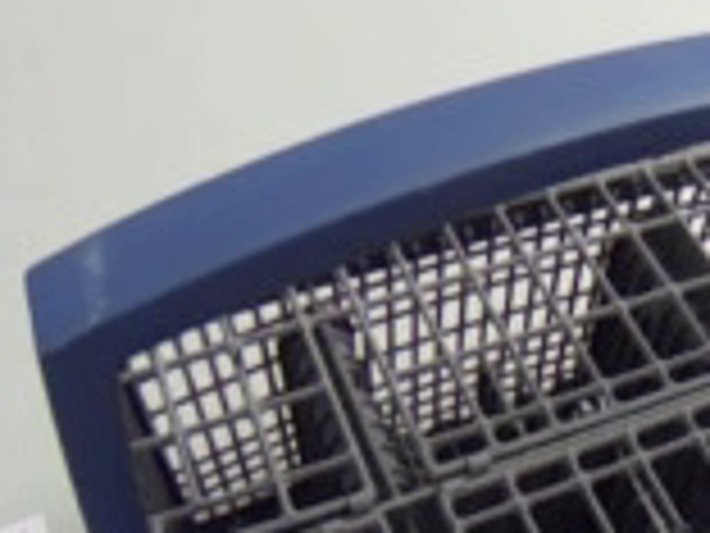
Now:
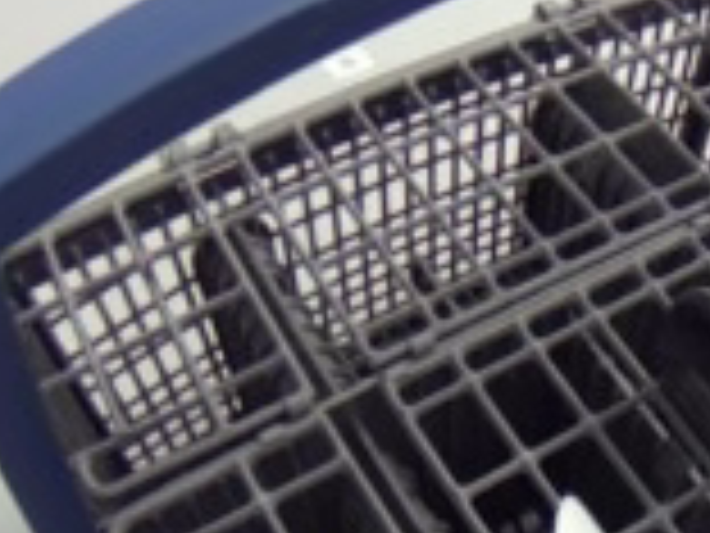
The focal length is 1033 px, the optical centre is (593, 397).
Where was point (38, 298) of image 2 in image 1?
[134, 365]
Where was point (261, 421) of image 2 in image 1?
[324, 513]
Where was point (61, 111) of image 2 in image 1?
[193, 250]
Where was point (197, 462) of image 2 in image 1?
out of view
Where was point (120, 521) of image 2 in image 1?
out of view
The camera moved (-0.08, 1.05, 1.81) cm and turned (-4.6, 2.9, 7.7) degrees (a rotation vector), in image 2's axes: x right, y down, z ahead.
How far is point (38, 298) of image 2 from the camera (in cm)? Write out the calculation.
Same point in image 1: (134, 365)
Lens distortion: too large to triangulate
Depth by eye ~ 19.6 cm
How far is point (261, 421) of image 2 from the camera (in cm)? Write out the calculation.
Same point in image 1: (324, 513)
Lens distortion: too large to triangulate
Depth by eye ~ 18.1 cm
